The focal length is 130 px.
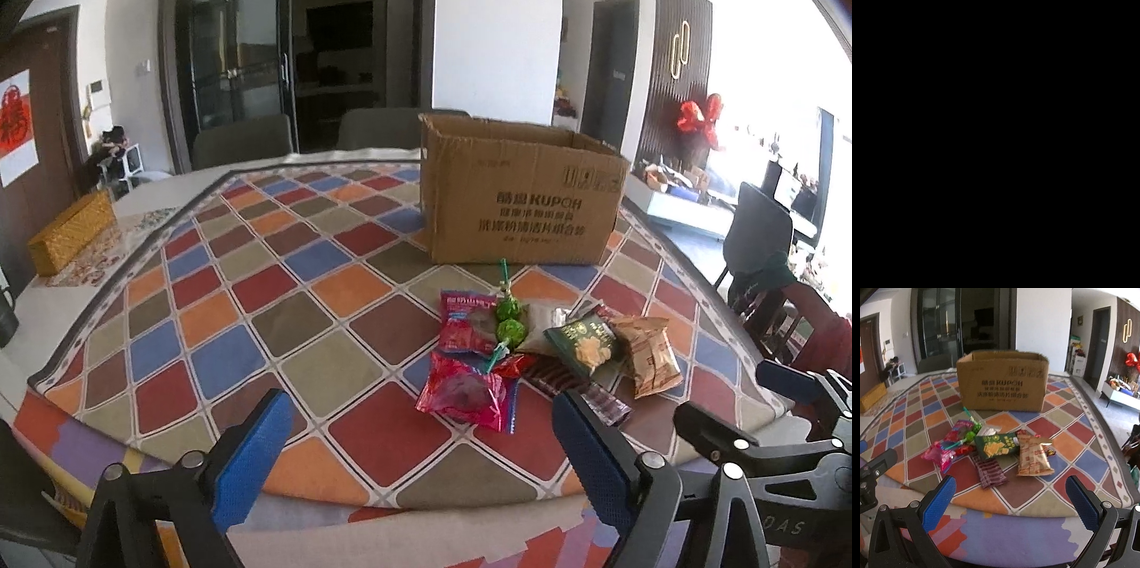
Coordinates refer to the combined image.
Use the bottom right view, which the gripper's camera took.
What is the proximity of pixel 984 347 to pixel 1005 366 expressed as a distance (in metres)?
3.517

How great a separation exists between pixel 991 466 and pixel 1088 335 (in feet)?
12.787

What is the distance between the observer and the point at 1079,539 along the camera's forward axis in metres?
0.119

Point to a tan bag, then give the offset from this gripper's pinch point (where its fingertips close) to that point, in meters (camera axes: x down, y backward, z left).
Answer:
[1034,458], offset (0.006, -0.088, -0.046)

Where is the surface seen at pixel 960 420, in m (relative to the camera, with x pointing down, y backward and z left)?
(-0.021, -0.338, 0.102)

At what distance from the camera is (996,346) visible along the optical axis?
1.590m

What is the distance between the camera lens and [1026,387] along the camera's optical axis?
1.046ft

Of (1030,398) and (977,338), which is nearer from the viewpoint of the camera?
(1030,398)

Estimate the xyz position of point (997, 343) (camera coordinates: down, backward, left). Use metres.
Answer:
(-1.152, -1.537, 0.048)

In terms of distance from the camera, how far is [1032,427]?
32.3 cm

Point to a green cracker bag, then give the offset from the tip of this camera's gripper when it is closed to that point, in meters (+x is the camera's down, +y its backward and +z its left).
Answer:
[997,446], offset (-0.011, -0.117, 0.016)

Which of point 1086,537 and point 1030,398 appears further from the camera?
point 1030,398

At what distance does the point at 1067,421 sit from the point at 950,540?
0.381 metres

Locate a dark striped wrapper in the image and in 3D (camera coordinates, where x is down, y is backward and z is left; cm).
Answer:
(990,471), at (7.5, -22.1, 1.6)

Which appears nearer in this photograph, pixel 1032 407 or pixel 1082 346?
pixel 1032 407

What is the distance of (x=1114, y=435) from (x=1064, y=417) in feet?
5.420

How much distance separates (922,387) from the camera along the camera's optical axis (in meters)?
0.617

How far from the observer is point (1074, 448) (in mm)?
263

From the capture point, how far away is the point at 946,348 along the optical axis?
1566mm

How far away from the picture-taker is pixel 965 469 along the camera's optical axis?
238mm
